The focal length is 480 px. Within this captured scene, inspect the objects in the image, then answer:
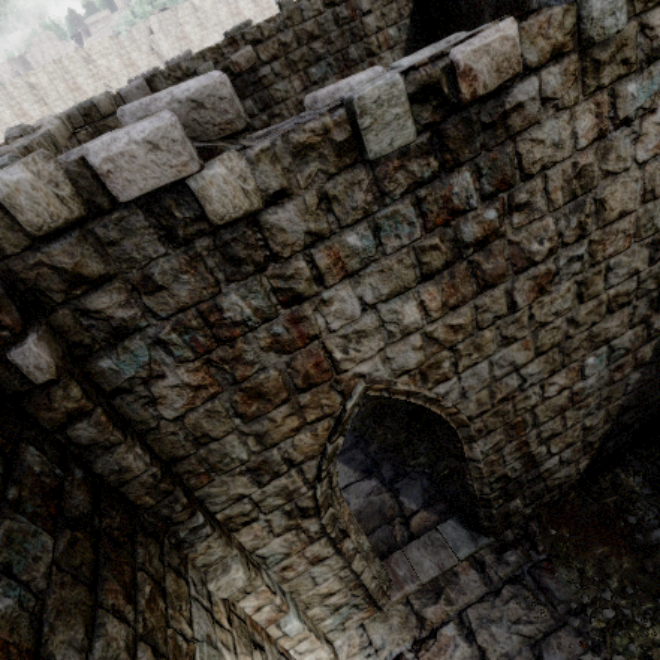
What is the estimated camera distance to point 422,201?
4.06 metres

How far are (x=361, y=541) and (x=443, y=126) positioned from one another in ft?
16.4

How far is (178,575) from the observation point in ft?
14.0

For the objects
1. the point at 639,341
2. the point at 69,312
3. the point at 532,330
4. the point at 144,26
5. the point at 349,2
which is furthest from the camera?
the point at 144,26

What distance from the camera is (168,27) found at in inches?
2033

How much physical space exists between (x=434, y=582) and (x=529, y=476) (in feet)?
7.19

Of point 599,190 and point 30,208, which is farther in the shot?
point 599,190

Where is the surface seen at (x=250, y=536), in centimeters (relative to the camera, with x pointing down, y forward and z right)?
(229, 519, -86)

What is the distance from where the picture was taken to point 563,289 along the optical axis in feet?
16.4

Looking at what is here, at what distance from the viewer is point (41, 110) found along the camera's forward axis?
44.7 meters

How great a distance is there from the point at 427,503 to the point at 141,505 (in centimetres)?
535

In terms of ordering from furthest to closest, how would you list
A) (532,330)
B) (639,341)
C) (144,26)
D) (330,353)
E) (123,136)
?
(144,26), (639,341), (532,330), (330,353), (123,136)

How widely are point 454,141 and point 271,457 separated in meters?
3.31

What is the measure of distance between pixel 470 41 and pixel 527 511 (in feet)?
21.0

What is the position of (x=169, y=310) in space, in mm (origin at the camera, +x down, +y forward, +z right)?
(-127, 3822, -1208)

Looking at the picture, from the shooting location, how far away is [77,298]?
11.9 ft

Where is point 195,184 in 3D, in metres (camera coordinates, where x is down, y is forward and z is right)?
(-0.96, 3.42, -0.89)

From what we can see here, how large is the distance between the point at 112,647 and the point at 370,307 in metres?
3.12

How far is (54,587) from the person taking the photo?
2834 millimetres

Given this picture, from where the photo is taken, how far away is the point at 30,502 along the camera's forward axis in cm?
305

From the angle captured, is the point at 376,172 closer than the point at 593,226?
Yes

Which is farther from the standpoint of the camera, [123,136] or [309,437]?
[309,437]

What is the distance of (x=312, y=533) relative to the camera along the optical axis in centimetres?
548
